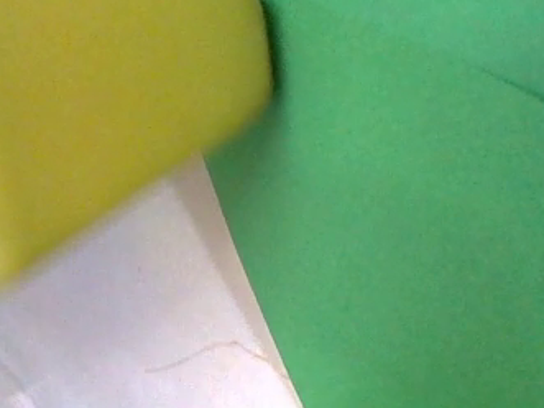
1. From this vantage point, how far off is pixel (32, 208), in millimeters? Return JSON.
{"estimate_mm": 60}
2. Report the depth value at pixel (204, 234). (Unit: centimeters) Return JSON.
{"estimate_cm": 10.4}
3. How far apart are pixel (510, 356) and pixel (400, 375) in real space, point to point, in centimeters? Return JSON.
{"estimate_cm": 1.7}
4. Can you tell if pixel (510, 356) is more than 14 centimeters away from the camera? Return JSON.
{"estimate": false}
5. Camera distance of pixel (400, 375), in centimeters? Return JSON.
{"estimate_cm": 7.8}
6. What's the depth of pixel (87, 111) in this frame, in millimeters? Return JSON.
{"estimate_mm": 62}
